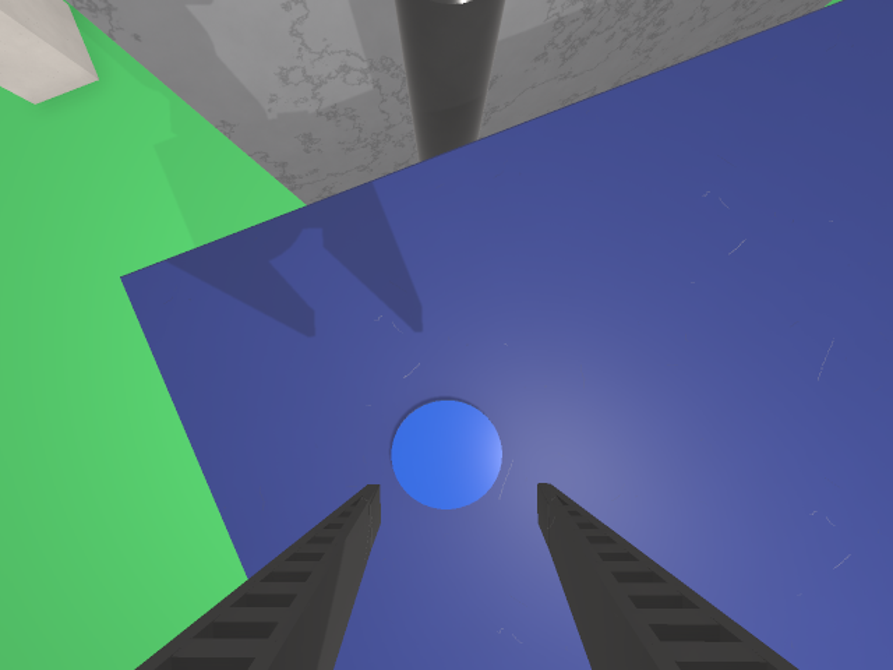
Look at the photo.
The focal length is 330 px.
Q1. can u tell if point (821, 102) is left or right of gripper
A1. right

Q2. Follow the gripper's pointing line: does it get within 4 cm of the coaster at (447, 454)?
A2. Yes

Q3. Tell me how to nudge the arm so it's aiming right at point (847, 274). Measure in centimetres.
A3. right 30.1, up 11.0

Q4. How far to go forward till I'm level with the coaster, in centimetres?
A4. 11.6

Q5. How far in front of the end effector tip, along its axis, is point (821, 102), in centimetres?
A5. 13.2

Q6. Is point (858, 251) rightward of where the gripper currently is?
A6. Yes

Q7. What's the camera's distance to point (847, 274), in centimetres?
A7. 25.2

